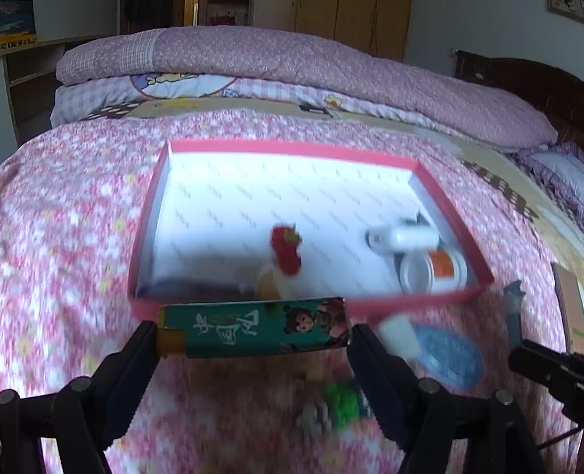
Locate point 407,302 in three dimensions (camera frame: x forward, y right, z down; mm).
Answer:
(180, 79, 43)

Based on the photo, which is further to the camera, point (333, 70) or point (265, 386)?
point (333, 70)

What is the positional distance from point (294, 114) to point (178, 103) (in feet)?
0.889

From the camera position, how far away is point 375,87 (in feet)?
2.345

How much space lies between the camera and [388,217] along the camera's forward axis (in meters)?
0.277

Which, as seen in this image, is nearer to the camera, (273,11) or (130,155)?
(130,155)

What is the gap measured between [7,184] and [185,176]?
248 mm

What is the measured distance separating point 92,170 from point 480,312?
44.3 cm

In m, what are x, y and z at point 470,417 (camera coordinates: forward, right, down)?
(0.059, 0.053, 0.049)

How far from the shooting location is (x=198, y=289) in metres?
0.161

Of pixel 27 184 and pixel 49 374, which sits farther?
pixel 27 184

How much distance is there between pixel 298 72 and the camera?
2.165ft

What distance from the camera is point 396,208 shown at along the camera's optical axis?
291 mm

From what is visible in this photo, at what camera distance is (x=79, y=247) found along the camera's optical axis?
17.7 centimetres

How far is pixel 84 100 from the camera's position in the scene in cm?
55.0

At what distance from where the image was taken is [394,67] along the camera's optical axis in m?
0.763

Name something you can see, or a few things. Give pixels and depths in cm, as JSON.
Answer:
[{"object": "red strawberry toy", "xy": [286, 248], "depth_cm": 21.1}, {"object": "teal cartoon-printed box", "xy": [255, 332], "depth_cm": 10.4}, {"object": "folded quilt", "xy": [312, 64], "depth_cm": 66.4}, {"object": "red-edged white tray", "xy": [288, 147], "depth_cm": 28.1}, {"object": "orange label", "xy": [442, 264], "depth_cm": 19.1}]

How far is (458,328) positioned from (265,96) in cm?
68.0
